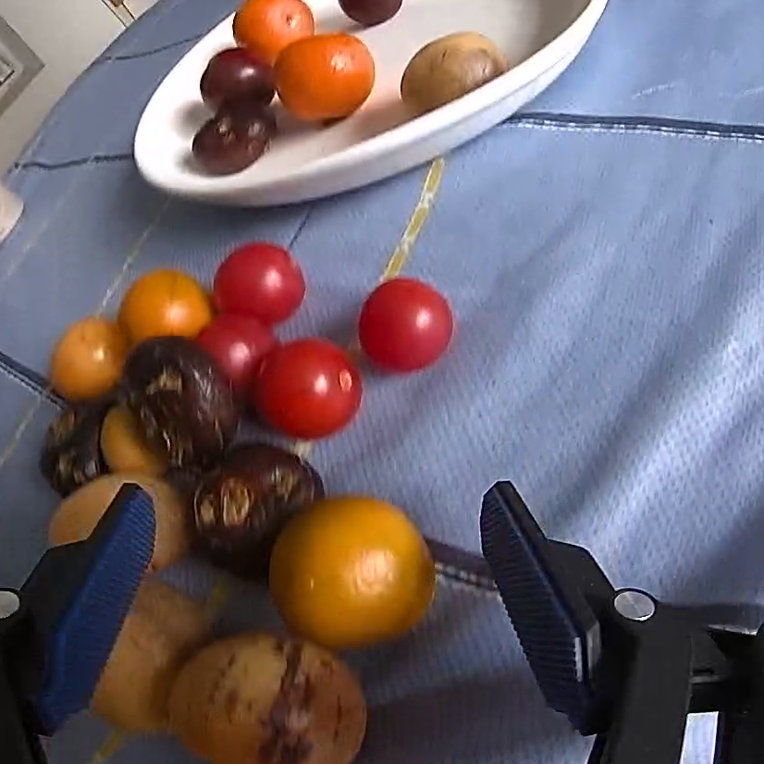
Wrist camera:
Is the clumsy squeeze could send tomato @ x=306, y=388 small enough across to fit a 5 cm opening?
Yes.
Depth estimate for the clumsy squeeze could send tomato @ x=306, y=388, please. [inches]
6.1 in.
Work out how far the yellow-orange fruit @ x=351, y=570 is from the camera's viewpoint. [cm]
11.2 cm.
